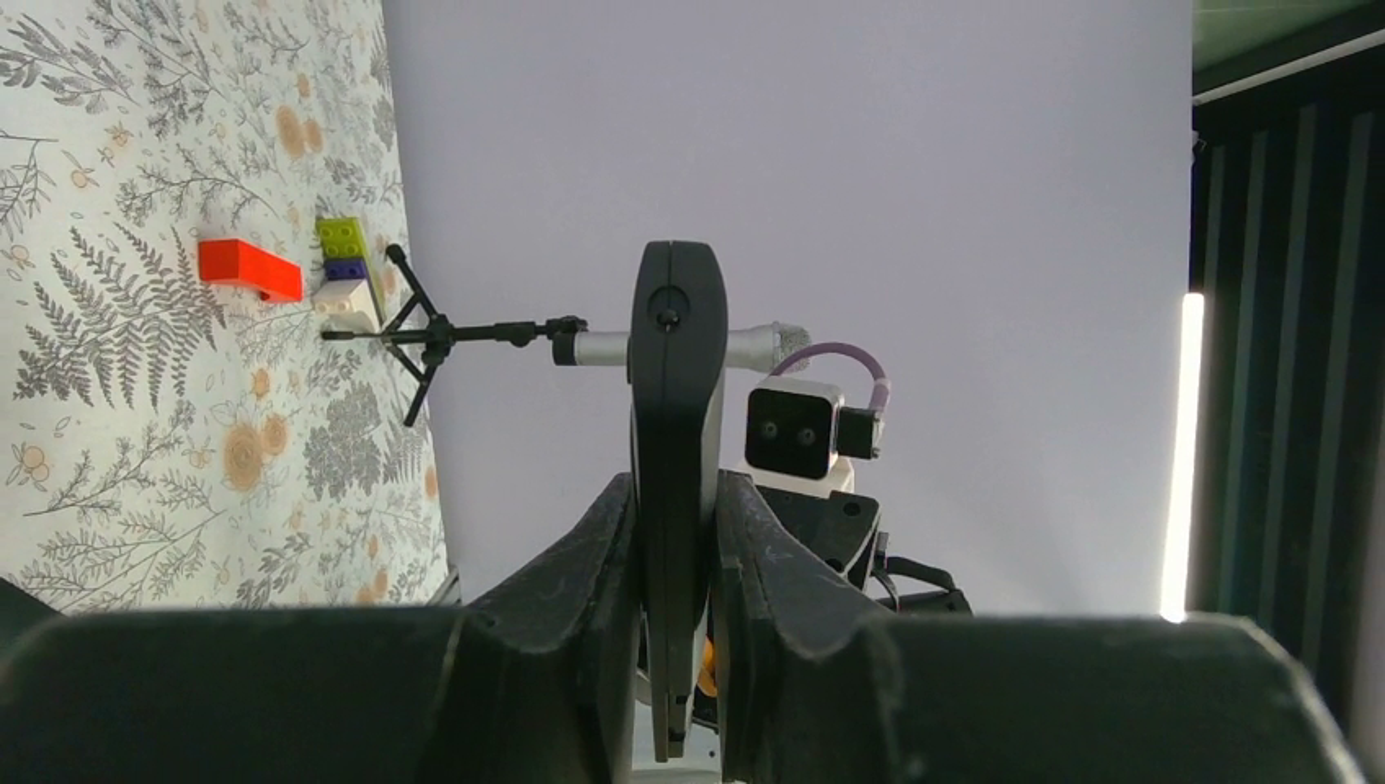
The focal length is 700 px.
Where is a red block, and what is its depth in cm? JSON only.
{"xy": [232, 262], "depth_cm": 43.0}
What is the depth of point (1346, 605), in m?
1.921
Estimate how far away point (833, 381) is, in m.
0.881
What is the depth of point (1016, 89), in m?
0.836
